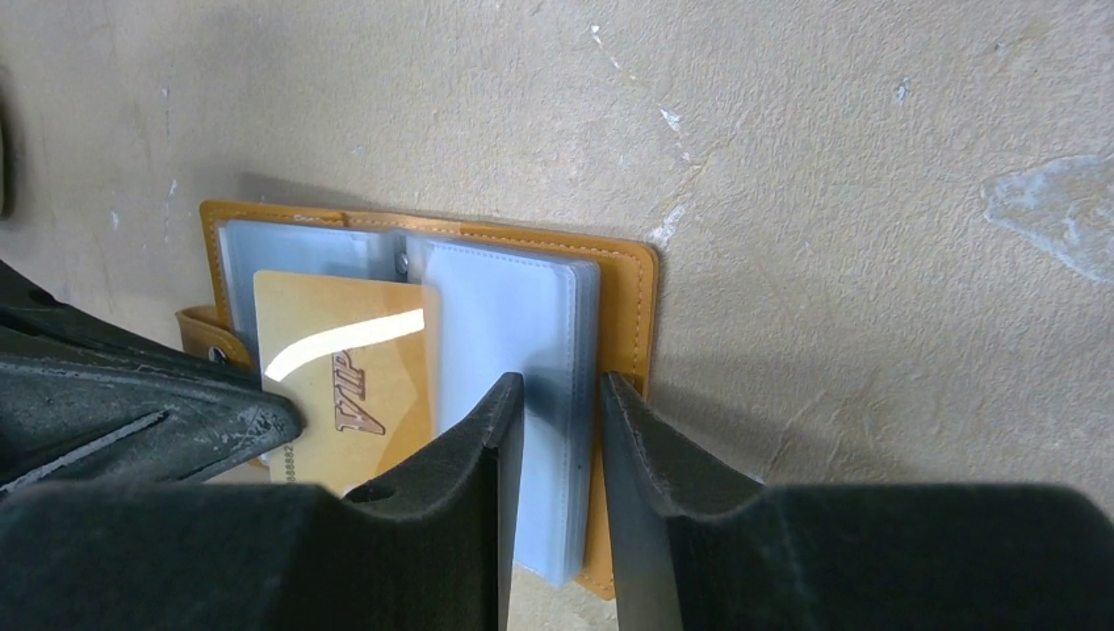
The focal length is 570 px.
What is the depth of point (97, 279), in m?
0.280
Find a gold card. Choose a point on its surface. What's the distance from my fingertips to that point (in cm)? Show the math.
Where the fingertips would meet: pixel (561, 383), depth ≈ 15.0 cm
Gold card: pixel (346, 327), depth ≈ 16.5 cm
Forward = object depth − fingertip depth = 16.5 − 15.0 = 1.5 cm
Right of the fingertips ≈ -6.3 cm
Down from the fingertips ≈ -1.4 cm
Straight-line distance = √(forward² + right² + down²) = √(1.5² + (-6.3)² + (-1.4)²) = 6.6 cm
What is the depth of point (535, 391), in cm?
15.0
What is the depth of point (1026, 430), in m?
0.112
